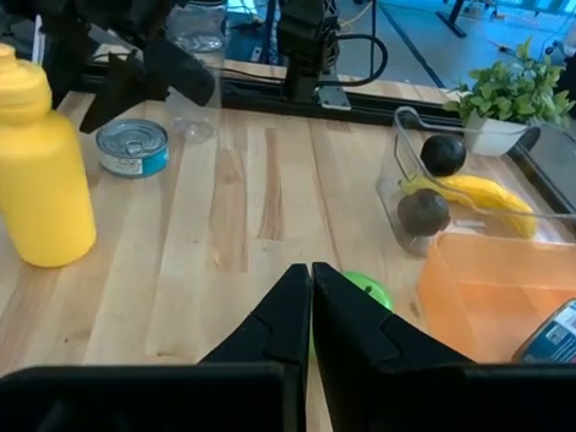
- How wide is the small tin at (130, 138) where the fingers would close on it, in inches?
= 3.1
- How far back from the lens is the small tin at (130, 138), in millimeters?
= 489
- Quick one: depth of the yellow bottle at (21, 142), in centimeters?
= 29.3
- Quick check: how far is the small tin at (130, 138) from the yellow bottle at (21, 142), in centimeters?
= 20.0
